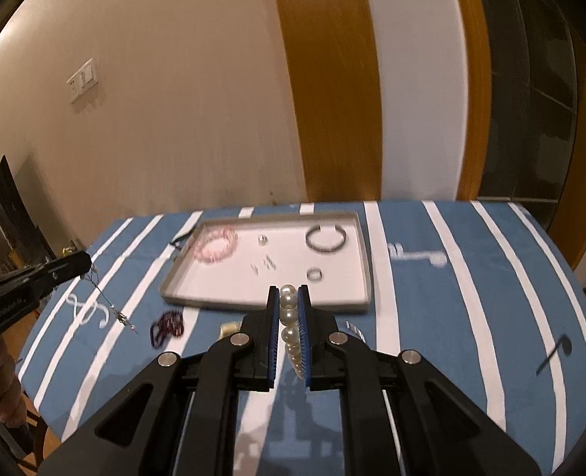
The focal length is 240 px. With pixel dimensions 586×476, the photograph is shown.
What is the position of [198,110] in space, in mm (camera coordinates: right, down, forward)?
(-203, -276, 427)

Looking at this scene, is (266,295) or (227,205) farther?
(227,205)

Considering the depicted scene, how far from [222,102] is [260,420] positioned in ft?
1.741

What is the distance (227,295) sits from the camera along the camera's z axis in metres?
0.329

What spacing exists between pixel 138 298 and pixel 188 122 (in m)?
0.382

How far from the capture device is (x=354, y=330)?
0.259 metres

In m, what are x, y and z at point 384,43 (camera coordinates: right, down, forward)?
(0.166, -0.347, 0.291)

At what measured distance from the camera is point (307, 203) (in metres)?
0.500

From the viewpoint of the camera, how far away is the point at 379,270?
327mm

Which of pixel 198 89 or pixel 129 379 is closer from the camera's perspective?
pixel 129 379

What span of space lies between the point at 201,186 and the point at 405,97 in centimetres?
50.6

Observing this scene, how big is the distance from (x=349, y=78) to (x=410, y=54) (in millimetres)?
135

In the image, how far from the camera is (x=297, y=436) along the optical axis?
170mm

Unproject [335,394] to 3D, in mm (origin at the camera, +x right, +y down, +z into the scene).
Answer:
(44, 162, 203)

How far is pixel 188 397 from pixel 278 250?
1.100 feet

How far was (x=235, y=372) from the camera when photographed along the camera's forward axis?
0.205ft

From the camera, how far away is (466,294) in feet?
0.856

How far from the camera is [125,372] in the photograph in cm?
22.7

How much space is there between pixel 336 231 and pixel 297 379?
0.259 metres

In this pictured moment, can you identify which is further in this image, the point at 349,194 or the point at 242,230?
the point at 349,194

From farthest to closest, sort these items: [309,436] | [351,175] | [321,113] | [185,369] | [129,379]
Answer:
1. [351,175]
2. [321,113]
3. [129,379]
4. [309,436]
5. [185,369]

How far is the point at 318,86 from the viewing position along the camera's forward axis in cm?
36.1

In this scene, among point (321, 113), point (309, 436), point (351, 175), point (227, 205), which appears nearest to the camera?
point (309, 436)
